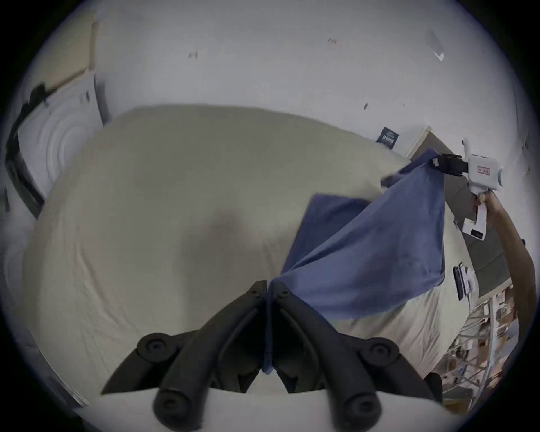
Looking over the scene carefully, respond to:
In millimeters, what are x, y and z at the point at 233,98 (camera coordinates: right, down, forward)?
(-186, -606, 655)

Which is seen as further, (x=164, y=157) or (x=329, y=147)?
(x=329, y=147)

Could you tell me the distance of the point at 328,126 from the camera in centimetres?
71.6

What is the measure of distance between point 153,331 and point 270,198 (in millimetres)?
317

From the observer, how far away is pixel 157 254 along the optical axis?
214 millimetres

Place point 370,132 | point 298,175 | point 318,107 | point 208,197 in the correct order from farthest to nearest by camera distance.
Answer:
point 370,132 > point 318,107 > point 298,175 > point 208,197

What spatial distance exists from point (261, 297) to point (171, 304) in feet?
0.604

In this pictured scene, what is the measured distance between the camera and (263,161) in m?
0.397

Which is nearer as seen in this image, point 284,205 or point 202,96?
point 284,205

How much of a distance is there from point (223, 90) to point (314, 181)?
0.685 m

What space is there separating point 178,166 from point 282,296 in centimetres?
37.1

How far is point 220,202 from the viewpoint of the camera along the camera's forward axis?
0.295 metres

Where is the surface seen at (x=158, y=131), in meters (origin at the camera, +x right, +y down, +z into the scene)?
(-0.392, -0.300, 0.417)

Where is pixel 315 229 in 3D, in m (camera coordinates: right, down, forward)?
(0.085, 0.023, 0.293)

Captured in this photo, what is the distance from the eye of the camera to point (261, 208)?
30.6cm

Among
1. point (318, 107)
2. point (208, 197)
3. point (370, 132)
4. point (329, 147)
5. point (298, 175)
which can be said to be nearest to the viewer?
point (208, 197)

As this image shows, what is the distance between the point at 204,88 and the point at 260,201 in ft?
2.438

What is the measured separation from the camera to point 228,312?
0.072 metres

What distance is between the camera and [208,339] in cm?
5.0

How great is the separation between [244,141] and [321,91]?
1.923 feet

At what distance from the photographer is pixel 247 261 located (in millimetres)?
243

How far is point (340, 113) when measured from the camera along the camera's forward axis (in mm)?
742

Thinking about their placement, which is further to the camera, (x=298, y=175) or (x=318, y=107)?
(x=318, y=107)
